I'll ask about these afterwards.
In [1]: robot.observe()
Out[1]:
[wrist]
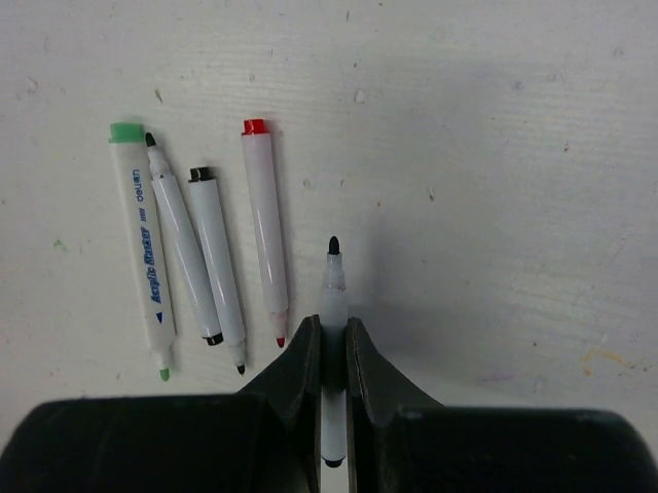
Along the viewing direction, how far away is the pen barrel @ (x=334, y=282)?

about 13.5 centimetres

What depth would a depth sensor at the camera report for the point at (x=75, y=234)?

about 17.9 centimetres

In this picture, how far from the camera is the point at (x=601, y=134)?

about 11.8 centimetres

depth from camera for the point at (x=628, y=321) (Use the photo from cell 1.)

about 13.1 centimetres

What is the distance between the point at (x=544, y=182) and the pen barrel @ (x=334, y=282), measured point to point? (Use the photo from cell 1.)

about 7.4 centimetres

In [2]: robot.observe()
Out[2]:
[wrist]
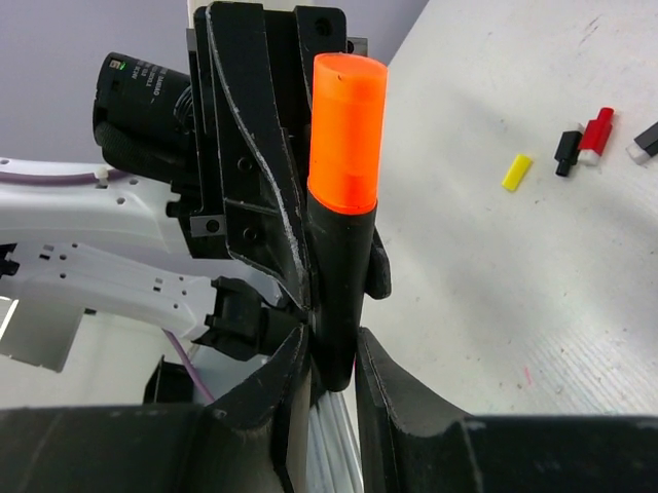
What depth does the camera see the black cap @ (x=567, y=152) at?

about 29.9 centimetres

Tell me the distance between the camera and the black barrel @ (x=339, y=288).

about 11.3 centimetres

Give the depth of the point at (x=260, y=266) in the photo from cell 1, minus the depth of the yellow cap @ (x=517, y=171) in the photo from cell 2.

-18.5 centimetres

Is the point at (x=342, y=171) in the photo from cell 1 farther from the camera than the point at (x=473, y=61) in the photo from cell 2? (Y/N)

N

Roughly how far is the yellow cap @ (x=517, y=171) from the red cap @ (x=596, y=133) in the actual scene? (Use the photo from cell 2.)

about 6.6 centimetres

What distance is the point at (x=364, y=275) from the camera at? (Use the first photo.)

about 15.0 centimetres

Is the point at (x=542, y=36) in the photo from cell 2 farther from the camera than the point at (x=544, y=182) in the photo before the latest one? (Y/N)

Y

